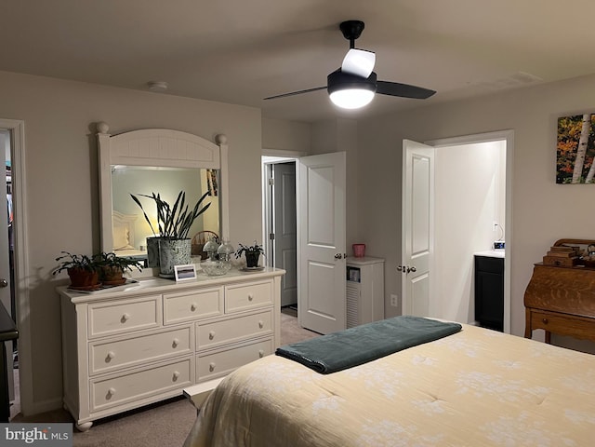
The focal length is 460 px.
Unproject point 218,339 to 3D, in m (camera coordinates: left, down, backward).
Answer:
(0.60, 0.88, -3.46)

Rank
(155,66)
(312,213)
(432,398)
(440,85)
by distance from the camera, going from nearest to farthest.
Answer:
(432,398) < (155,66) < (440,85) < (312,213)

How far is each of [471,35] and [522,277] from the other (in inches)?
82.1

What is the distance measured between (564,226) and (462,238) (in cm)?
147

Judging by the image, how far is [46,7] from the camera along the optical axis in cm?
201

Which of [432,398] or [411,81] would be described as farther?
[411,81]

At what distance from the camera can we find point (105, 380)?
2965 mm

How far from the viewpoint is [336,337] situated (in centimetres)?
234

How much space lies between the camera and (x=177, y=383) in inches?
129

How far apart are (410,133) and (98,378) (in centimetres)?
336

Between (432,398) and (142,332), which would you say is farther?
(142,332)

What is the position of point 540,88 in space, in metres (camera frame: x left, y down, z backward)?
(-1.84, -1.02, -3.46)

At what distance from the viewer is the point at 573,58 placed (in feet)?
9.21

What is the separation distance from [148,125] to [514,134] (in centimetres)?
289

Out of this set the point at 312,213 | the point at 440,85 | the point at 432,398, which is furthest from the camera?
the point at 312,213

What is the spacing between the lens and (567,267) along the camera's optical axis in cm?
313

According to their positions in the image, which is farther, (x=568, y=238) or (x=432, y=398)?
(x=568, y=238)

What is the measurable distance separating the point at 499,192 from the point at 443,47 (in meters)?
3.16

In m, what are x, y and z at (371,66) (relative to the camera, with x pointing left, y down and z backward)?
(-0.36, -0.75, -2.19)

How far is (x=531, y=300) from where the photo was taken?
3273 millimetres

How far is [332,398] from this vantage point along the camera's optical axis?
1.71 m

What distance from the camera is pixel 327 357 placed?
2.04 metres

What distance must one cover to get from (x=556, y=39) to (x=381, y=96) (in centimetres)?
150
